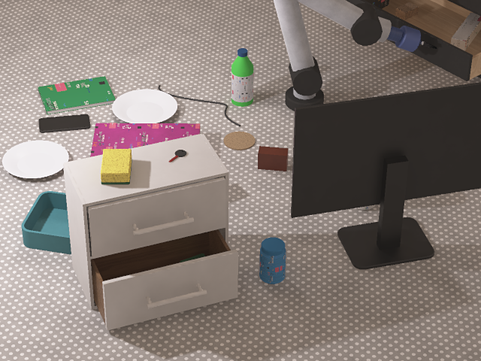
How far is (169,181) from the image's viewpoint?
2.971 meters

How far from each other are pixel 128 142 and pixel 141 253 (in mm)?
509

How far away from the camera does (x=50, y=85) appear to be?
12.756 ft

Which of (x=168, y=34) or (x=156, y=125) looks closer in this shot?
(x=156, y=125)

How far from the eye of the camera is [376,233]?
3.316m

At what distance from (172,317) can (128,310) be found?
123 millimetres

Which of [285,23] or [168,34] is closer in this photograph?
[285,23]

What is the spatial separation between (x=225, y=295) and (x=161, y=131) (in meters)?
0.695

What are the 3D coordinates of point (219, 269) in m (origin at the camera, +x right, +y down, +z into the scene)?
(-0.051, 0.212, 3.035)

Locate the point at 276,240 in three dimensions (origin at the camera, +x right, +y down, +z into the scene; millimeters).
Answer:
(90, 147, 3137)

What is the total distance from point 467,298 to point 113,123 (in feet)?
3.757

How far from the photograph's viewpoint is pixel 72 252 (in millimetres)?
3169

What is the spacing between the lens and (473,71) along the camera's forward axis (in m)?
3.723

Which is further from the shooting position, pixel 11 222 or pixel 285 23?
pixel 285 23

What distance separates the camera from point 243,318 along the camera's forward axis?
10.051ft

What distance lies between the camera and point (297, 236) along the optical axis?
3.320 meters

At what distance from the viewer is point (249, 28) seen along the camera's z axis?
13.790 ft

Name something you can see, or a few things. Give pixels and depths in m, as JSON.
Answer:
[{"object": "monitor", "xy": [386, 164], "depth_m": 3.108}, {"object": "jar", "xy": [272, 260], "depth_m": 3.113}]
